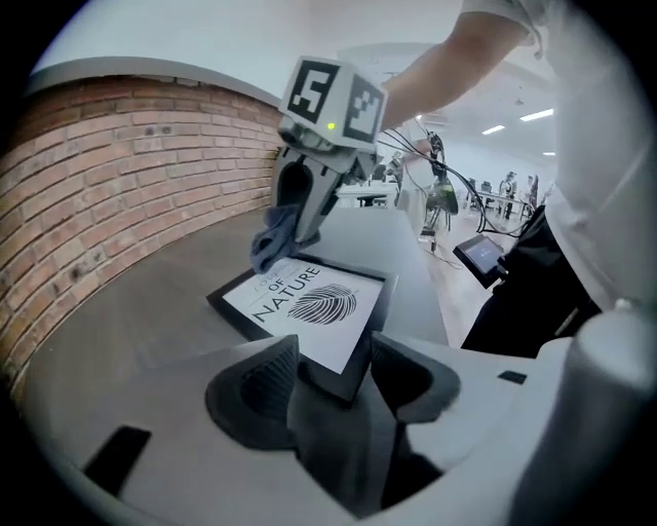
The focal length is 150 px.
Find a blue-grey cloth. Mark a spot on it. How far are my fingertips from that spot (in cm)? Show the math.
Where the fingertips would meet: at (342, 330), depth ≈ 11.0 cm
Blue-grey cloth: at (274, 243), depth ≈ 17.6 cm
Forward = object depth − fingertip depth = 17.6 − 11.0 = 6.6 cm
Right of the fingertips ≈ -7.5 cm
Down from the fingertips ≈ -7.1 cm
Straight-line distance = √(forward² + right² + down²) = √(6.6² + (-7.5)² + (-7.1)²) = 12.3 cm
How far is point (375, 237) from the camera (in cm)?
33.3
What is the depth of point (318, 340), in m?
0.13
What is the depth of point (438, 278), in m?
1.40
